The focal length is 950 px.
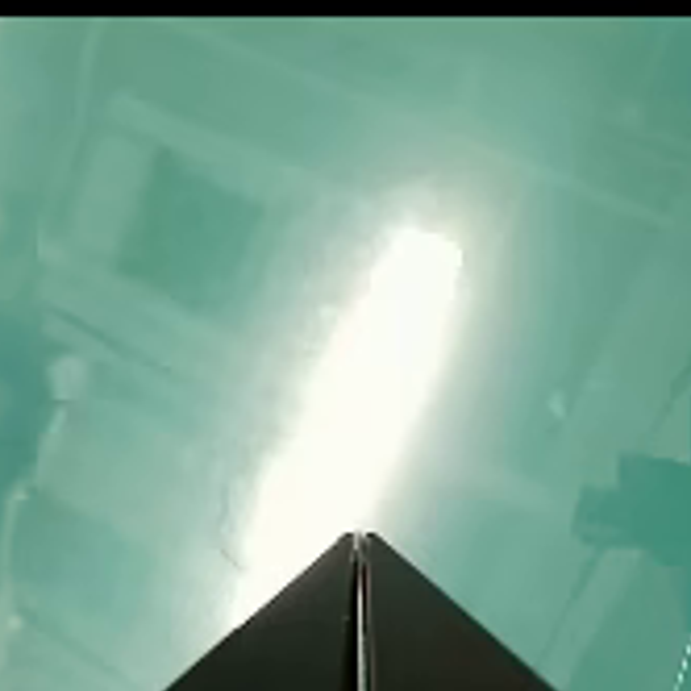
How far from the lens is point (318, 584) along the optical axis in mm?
139

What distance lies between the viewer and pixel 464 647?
0.117 metres

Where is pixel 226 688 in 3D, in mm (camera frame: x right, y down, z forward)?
(-13, 39, 105)

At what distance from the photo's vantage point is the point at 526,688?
0.107 meters

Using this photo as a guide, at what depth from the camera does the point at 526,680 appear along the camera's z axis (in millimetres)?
109

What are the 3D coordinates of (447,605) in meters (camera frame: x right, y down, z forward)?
(0.014, 0.036, 0.132)

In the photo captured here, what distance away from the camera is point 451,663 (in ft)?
0.367

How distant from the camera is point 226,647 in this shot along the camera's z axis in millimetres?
117

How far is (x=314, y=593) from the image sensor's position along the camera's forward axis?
0.444 ft

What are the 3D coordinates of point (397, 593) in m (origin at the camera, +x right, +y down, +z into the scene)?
(0.008, 0.036, 0.136)

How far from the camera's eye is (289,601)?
0.132 metres

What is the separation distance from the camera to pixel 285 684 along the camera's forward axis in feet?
0.349
